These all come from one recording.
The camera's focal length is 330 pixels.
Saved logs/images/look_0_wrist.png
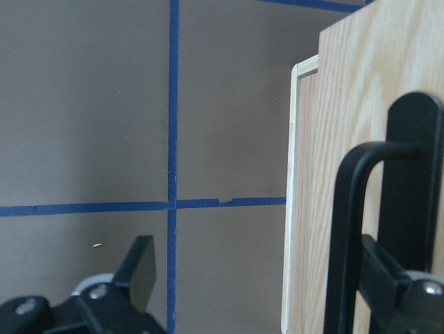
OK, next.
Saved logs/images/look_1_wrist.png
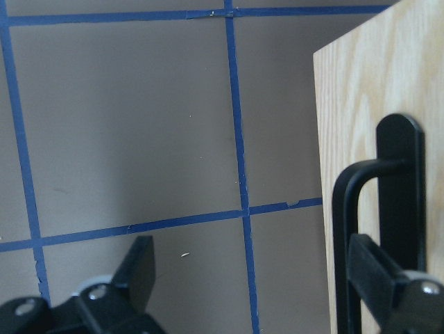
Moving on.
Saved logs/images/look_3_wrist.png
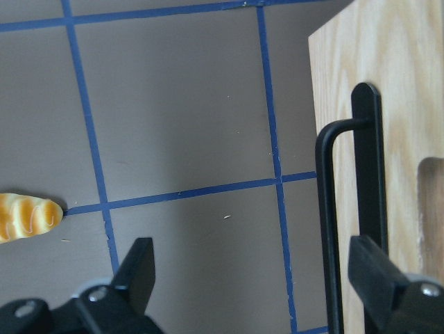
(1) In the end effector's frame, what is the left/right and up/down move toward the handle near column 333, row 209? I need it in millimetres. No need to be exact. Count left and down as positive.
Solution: [-51, -5]
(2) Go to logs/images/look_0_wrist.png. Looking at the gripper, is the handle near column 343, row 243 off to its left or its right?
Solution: right
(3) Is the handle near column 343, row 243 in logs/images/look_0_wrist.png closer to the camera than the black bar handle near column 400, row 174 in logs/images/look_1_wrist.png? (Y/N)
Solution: Y
